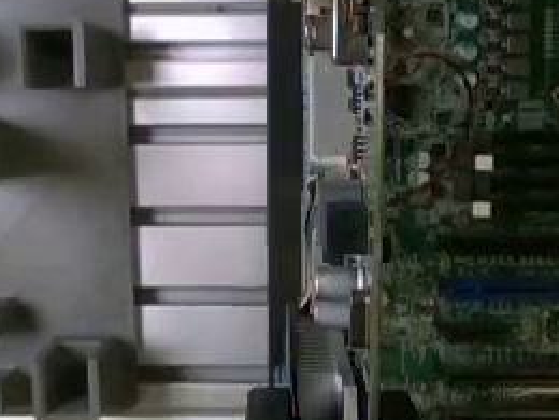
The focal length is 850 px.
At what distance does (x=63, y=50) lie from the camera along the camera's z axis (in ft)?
1.272

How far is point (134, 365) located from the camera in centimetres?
41.9

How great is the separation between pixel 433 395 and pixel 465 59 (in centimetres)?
15.6

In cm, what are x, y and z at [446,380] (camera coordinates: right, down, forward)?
(7.8, 7.9, 39.9)

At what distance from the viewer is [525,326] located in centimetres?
39.7

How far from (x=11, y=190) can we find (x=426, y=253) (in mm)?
199

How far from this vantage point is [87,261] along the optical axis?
0.408 metres

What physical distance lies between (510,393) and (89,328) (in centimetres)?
20.3

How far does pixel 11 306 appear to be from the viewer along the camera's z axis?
408mm

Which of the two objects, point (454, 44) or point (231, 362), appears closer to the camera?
point (454, 44)

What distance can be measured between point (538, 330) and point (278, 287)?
123mm

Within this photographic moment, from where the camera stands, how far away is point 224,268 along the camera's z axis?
41.4cm

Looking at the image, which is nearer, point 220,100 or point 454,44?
point 454,44

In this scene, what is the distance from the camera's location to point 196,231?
413mm

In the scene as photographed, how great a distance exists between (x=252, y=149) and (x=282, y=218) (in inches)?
1.51

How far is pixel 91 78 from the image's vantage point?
371 mm

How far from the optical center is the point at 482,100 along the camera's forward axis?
0.384 metres

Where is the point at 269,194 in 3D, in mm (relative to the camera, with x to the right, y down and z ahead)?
(-5, -7, 395)

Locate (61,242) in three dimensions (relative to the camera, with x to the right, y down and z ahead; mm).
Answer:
(-105, 15, 407)

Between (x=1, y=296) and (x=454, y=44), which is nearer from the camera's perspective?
(x=454, y=44)

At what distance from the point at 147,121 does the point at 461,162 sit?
0.149 meters
